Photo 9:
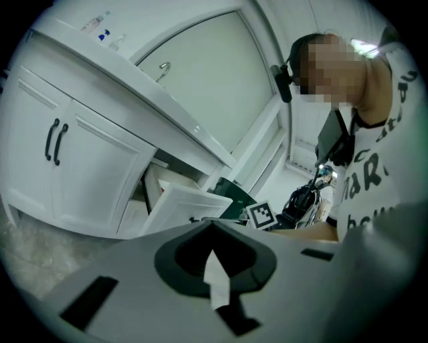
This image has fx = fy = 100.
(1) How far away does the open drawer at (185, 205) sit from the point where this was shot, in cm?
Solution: Roughly 23.2 cm
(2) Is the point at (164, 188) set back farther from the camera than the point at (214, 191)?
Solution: No
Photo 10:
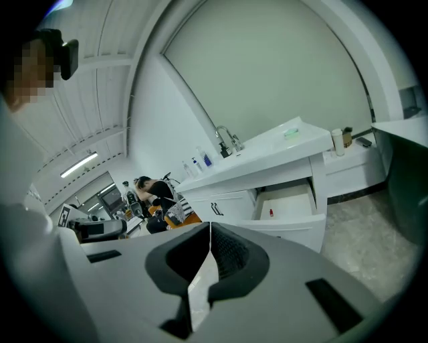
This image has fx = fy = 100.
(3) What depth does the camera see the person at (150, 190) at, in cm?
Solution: Roughly 123.9 cm
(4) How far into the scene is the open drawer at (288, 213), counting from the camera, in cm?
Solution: Roughly 36.1 cm
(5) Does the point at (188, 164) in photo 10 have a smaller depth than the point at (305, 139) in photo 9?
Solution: Yes
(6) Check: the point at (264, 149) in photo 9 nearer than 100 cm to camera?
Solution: No
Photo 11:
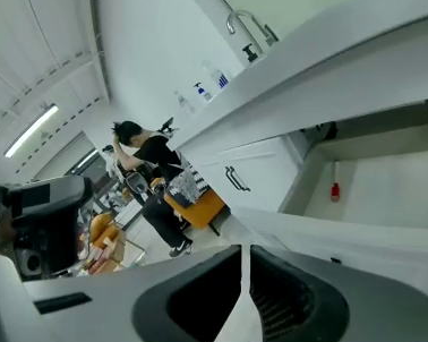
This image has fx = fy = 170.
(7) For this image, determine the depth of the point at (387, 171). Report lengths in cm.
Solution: Roughly 20.9 cm
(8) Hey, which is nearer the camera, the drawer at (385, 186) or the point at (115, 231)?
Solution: The drawer at (385, 186)
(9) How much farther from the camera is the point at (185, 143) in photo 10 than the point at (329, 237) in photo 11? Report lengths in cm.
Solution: 110.9 cm
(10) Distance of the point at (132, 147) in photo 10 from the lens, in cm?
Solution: Roughly 270.1 cm
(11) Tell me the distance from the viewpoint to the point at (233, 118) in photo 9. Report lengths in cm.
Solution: Roughly 125.3 cm
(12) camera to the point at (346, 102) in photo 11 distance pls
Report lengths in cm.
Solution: Roughly 17.8 cm
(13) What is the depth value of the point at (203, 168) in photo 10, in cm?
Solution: Roughly 106.3 cm
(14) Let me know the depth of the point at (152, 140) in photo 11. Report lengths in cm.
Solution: Roughly 137.3 cm
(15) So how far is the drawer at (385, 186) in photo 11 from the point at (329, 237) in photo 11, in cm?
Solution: Roughly 20.2 cm
